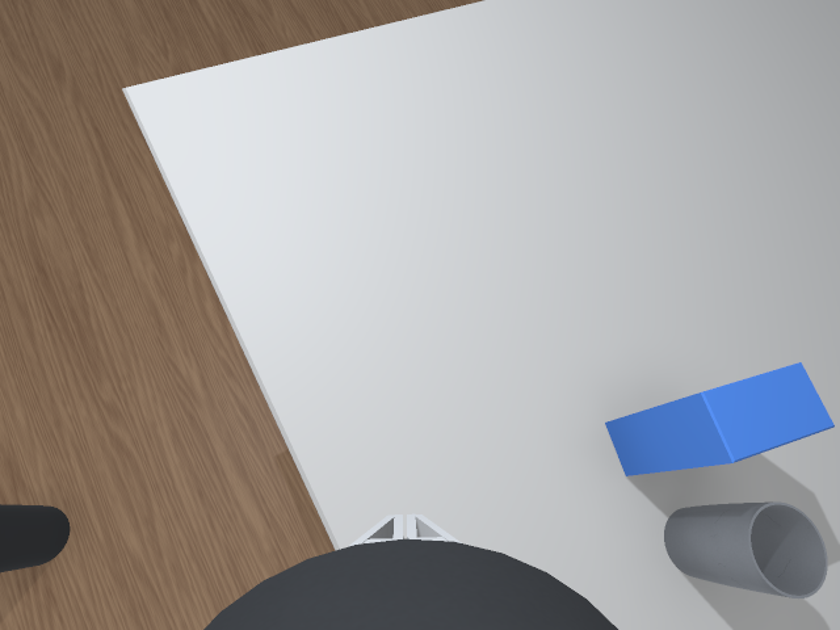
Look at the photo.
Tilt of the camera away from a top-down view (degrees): 23
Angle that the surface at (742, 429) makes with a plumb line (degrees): 90
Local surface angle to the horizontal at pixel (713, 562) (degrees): 89
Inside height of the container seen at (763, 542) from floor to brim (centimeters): 5.6
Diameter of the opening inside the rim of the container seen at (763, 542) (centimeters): 3.4
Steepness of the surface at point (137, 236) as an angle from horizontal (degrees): 0
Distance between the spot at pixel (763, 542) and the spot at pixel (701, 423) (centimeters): 8.5
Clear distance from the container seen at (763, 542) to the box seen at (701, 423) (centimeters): 2.2
